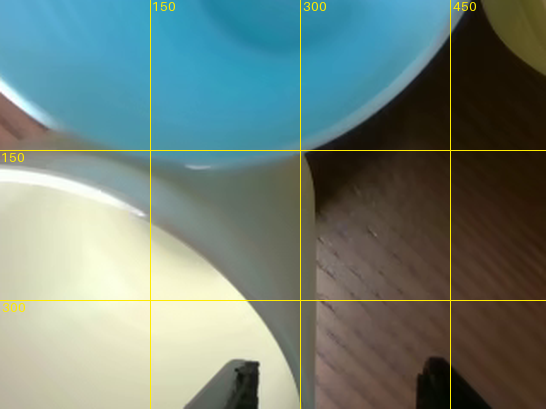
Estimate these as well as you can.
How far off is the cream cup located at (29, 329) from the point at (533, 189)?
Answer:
roughly 5.3 inches
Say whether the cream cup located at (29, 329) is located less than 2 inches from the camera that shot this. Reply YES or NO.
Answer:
NO
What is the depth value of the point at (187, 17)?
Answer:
roughly 5.5 inches
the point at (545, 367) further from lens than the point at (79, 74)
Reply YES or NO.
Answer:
YES
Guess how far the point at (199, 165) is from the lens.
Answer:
roughly 2.9 inches
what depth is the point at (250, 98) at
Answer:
roughly 4.4 inches
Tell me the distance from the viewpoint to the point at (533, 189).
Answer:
roughly 6.0 inches
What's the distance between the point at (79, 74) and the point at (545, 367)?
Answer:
roughly 6.1 inches
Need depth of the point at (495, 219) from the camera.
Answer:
roughly 6.1 inches
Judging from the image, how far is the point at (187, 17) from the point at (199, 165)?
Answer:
roughly 3.1 inches
